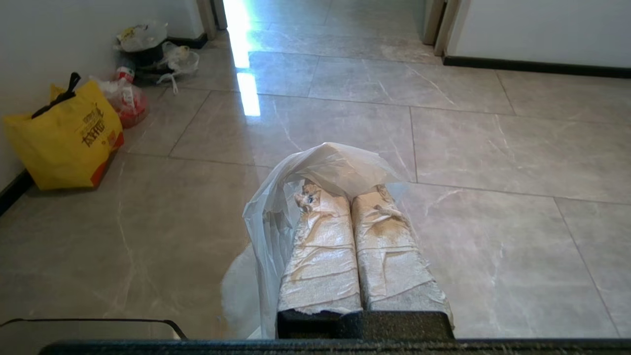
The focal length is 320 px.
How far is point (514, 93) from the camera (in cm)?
134.7
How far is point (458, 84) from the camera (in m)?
1.393
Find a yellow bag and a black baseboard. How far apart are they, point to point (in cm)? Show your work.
Yellow bag: at (64, 141), depth ≈ 86.7 cm
Black baseboard: at (588, 70), depth ≈ 142.9 cm
Offset across the image ≈ 196.9 cm
Depth offset = 142.9 - 86.7 = 56.2 cm
Distance = sqrt(offset across the image^2 + depth offset^2) = sqrt(196.9^2 + 56.2^2) = 204.8 cm
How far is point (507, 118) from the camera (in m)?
1.229
